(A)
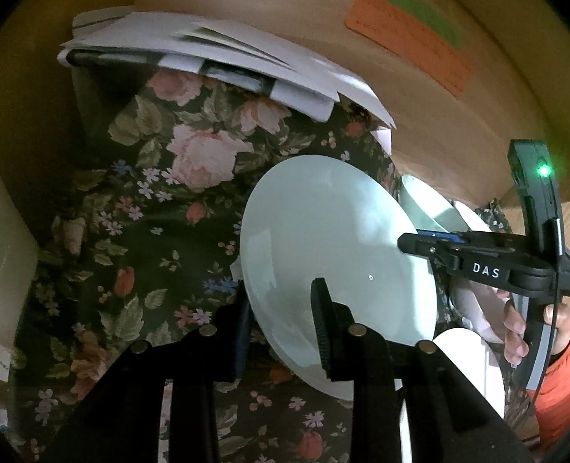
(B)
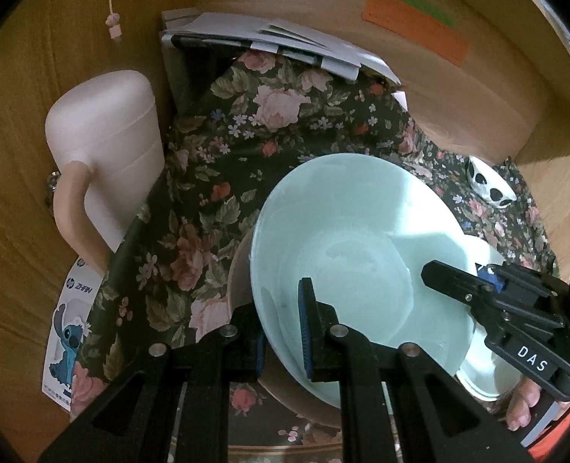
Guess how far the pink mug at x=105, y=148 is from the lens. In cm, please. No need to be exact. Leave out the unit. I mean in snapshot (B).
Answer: 10
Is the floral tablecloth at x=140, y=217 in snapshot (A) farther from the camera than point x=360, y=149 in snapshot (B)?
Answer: no
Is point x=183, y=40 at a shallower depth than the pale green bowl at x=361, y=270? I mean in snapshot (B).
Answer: no
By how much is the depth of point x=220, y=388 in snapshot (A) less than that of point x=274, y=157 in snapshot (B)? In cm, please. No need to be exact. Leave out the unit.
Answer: 15
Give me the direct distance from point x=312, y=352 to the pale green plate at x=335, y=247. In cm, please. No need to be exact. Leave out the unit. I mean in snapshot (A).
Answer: 8
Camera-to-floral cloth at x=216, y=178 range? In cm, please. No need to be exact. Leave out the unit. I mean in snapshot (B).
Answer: 24
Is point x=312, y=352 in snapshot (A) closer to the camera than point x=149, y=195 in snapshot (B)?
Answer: yes
